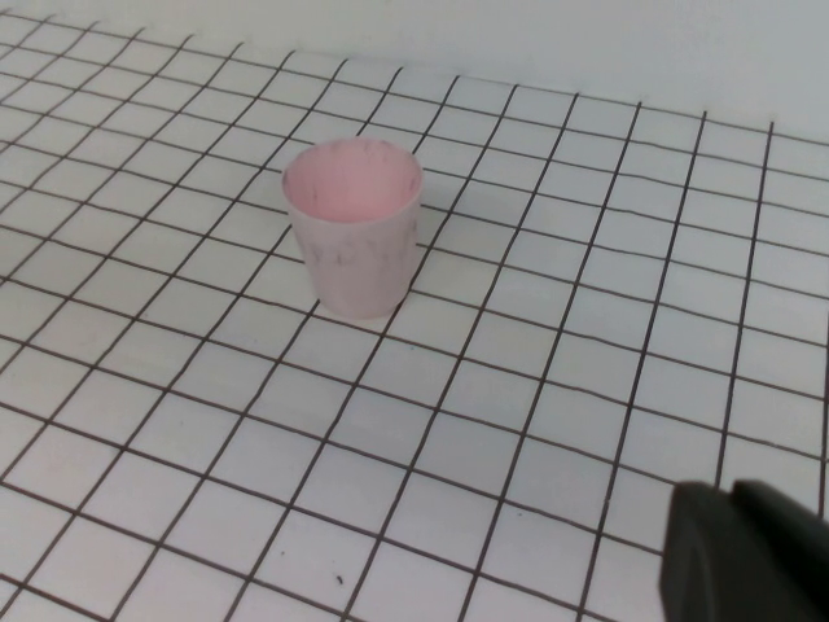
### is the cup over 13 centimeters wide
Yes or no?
no

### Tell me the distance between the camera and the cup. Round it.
approx. 42 centimeters

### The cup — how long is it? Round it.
approx. 11 centimeters

